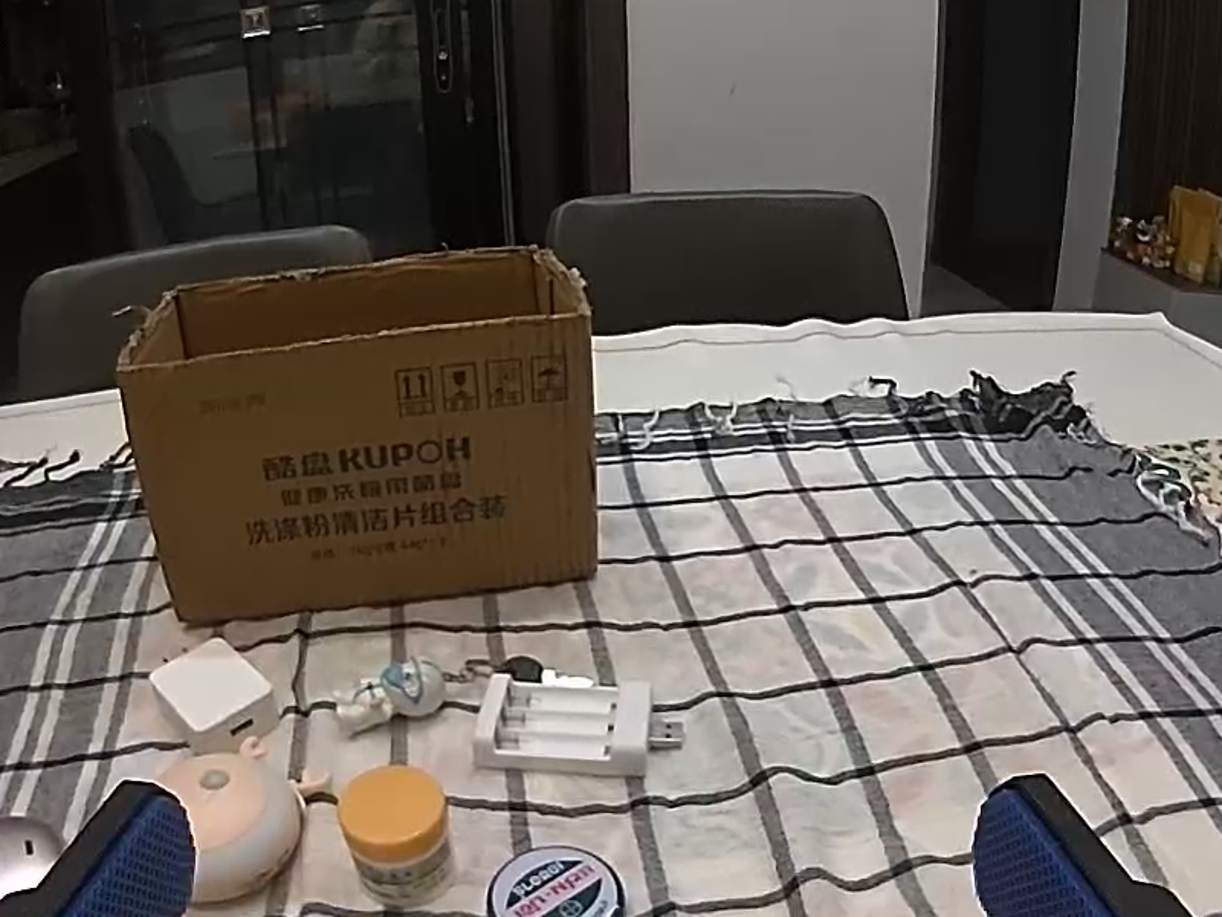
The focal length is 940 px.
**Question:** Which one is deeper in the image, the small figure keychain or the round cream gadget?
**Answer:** The small figure keychain.

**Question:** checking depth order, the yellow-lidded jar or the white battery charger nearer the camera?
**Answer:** The yellow-lidded jar.

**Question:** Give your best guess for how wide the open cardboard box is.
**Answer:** Around 23.0cm.

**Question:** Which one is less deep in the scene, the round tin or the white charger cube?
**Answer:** The round tin.

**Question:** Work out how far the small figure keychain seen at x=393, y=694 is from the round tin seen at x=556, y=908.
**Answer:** Around 14.0cm.

